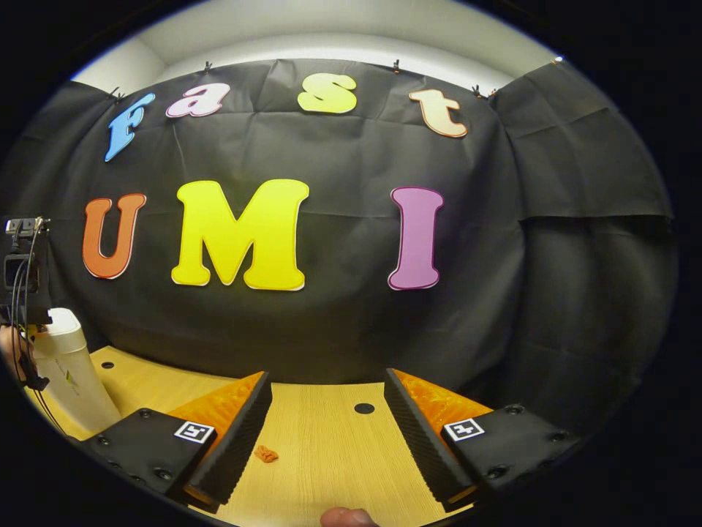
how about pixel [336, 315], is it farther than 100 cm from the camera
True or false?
false
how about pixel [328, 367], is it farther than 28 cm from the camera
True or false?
true
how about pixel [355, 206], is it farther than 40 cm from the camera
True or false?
true
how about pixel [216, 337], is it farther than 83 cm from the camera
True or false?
false
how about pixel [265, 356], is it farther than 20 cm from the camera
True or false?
true
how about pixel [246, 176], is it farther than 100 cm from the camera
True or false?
false
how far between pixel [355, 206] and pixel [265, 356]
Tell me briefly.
roughly 50.3 cm
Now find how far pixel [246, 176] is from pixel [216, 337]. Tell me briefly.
roughly 48.8 cm
